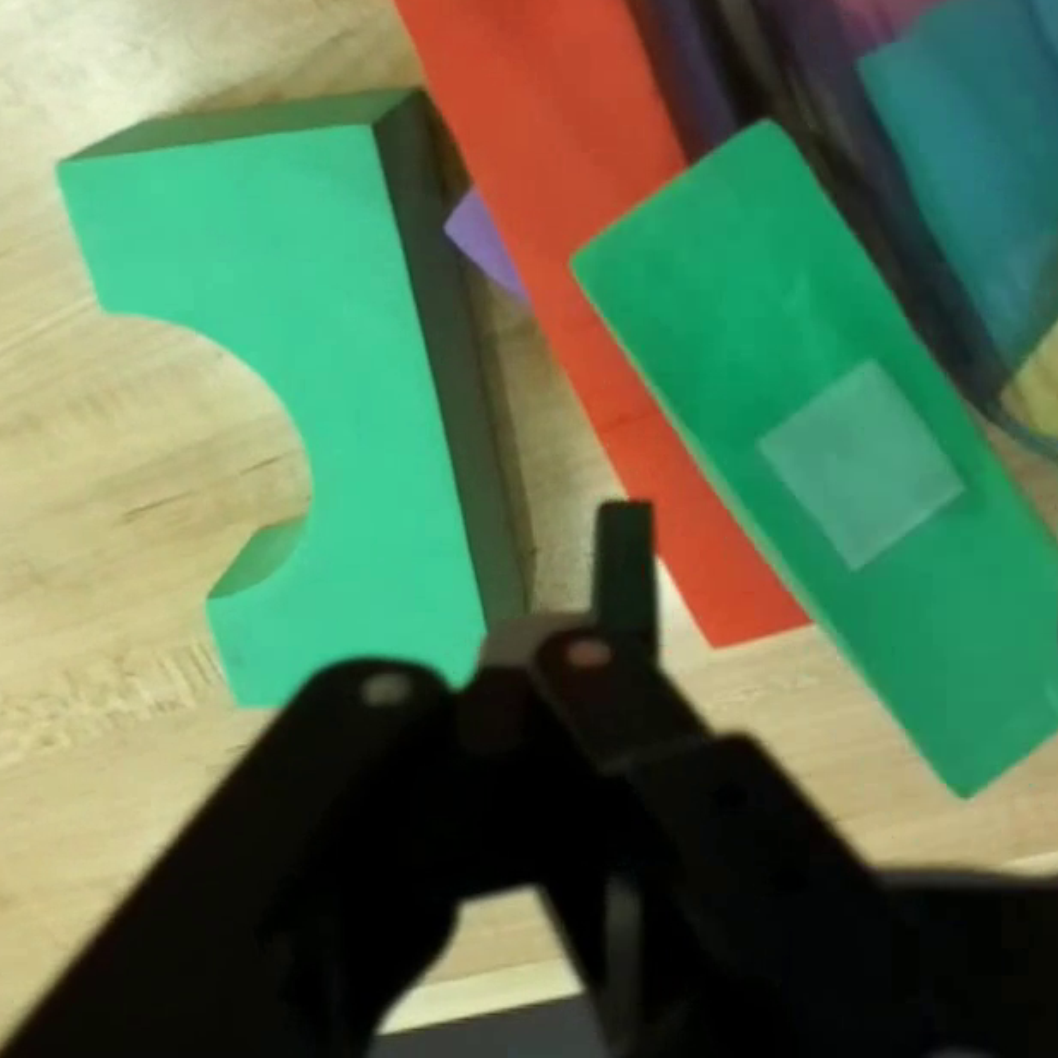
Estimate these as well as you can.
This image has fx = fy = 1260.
1. Tell me if the green triangle at (750,287) is wider than 80 millimetres.
Nope
2. What's farther from the viewpoint: the red block at (561,148) or the green arch at (338,388)?
green arch
3. Length of the straight line joining the green triangle at (750,287) and the red block at (561,148)? (in millimeters) Digits only.
59
